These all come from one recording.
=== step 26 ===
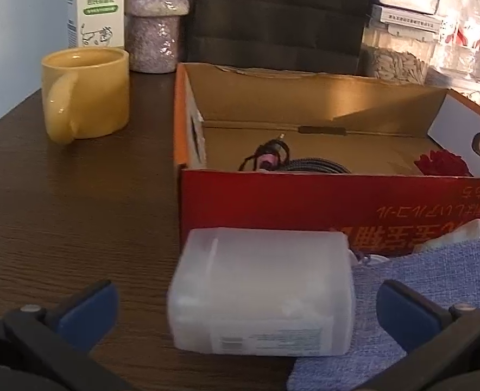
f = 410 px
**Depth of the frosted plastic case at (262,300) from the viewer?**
Maybe 6.9 inches.

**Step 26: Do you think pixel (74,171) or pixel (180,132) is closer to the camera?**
That's pixel (180,132).

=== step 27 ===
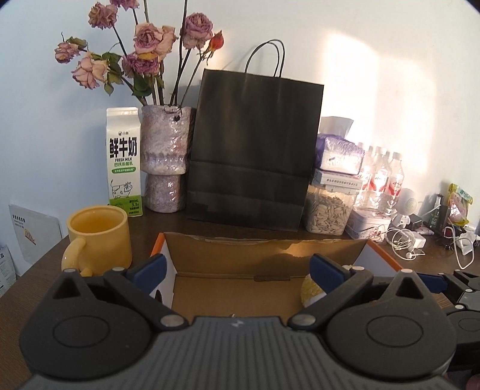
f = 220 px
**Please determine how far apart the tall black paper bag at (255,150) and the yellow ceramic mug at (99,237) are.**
Straight line: 13.1 inches.

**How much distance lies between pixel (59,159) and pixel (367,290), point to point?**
Best guess: 33.7 inches.

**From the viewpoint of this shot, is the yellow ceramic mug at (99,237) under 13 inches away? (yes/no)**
Yes

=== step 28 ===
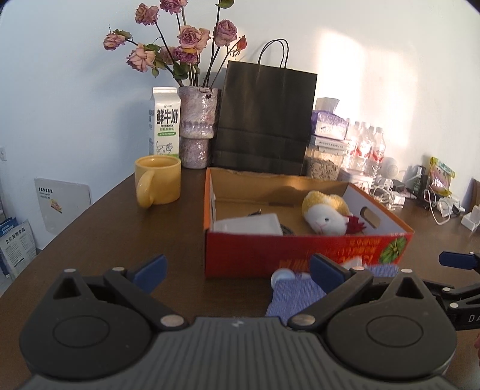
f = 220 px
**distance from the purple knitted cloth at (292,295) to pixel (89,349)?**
About 8.7 inches.

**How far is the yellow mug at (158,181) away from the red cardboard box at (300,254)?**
Just about 11.1 inches.

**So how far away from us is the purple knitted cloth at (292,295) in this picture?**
It's 8.9 inches away.

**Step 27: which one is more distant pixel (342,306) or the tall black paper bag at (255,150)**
The tall black paper bag at (255,150) lies farther out.

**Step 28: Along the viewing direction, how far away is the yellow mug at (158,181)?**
It's 15.6 inches away.

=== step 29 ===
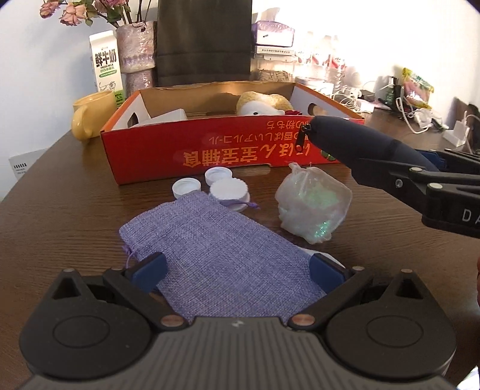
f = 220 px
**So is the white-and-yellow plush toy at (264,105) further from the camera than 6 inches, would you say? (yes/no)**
Yes

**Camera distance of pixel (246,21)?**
17.3 inches, roughly.

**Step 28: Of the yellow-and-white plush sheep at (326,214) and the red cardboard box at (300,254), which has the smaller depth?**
That's the red cardboard box.

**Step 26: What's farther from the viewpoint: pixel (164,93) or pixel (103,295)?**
It's pixel (164,93).

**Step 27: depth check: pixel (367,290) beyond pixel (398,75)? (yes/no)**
No

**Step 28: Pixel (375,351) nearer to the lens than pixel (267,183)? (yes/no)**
Yes

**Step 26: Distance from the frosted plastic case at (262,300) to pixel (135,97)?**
Approximately 16.0 inches.

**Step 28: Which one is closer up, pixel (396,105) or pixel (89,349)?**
I'd say pixel (89,349).

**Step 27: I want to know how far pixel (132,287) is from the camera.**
I'd say 3.0 inches.

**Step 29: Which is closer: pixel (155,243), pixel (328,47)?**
Pixel (155,243), by the look of it.

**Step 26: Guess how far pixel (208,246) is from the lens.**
The depth is 7.9 inches.

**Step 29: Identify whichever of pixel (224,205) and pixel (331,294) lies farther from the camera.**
Pixel (224,205) is farther.

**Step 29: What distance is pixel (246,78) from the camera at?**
About 21.5 inches from the camera.

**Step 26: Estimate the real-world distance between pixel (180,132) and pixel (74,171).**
About 5.6 inches, straight-line.

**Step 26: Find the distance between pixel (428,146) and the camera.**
18.0 inches from the camera.

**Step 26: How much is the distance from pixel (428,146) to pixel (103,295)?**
The distance is about 17.4 inches.

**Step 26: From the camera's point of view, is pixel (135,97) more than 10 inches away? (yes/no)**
Yes

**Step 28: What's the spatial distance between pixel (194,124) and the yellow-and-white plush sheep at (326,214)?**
Roughly 16.6 inches in a straight line.

